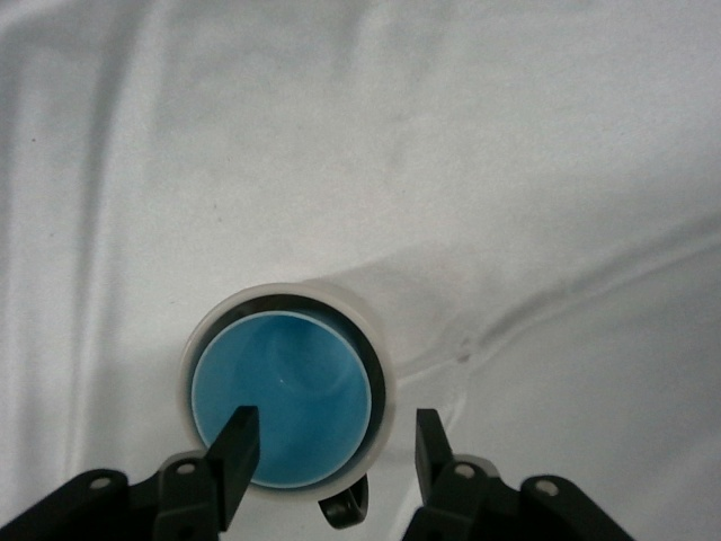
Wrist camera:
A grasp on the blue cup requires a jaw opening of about 3.5 in.
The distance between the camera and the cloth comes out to 10.2 in.
